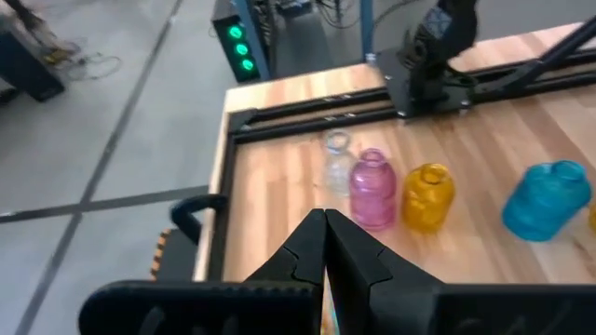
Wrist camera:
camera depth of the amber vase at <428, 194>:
36 cm
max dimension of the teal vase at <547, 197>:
11 cm
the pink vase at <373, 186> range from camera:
37 cm
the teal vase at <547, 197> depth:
32 cm
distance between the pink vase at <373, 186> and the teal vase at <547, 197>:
18 cm
